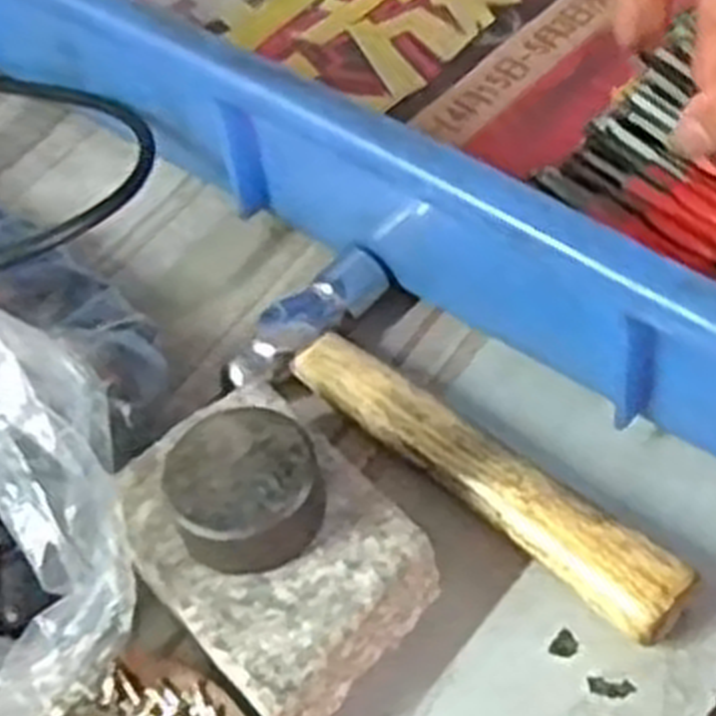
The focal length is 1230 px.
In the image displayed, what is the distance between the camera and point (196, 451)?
1.022 ft

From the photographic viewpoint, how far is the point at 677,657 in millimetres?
315

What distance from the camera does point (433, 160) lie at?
32.5cm

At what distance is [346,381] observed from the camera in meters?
0.363

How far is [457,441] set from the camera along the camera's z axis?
344 mm

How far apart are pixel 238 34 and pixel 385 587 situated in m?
0.272

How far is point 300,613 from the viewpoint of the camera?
303 mm

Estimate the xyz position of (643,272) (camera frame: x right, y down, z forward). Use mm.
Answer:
(70, -21, 296)

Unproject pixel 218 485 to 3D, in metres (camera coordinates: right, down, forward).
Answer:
(-0.034, 0.031, 0.305)

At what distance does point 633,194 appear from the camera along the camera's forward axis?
371 mm

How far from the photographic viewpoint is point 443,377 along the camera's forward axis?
1.248ft

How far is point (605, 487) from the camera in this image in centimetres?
34.9

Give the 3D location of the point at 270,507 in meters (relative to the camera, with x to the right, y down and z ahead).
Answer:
(-0.021, 0.036, 0.298)

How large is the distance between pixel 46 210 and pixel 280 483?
0.197 m
